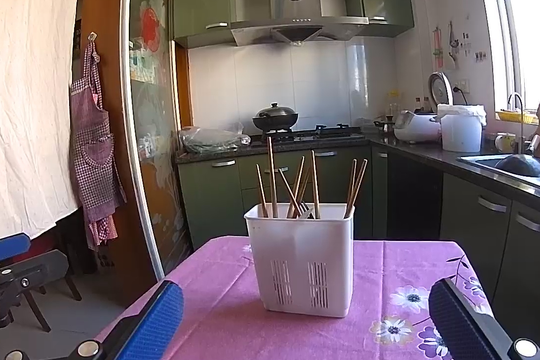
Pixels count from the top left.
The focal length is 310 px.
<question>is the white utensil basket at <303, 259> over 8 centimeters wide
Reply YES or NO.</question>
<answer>YES</answer>
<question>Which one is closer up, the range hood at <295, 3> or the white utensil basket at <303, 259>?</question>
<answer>the white utensil basket</answer>
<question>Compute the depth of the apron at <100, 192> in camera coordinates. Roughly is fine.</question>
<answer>roughly 122 centimeters</answer>
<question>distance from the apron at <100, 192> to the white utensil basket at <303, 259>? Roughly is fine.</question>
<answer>roughly 127 centimeters</answer>
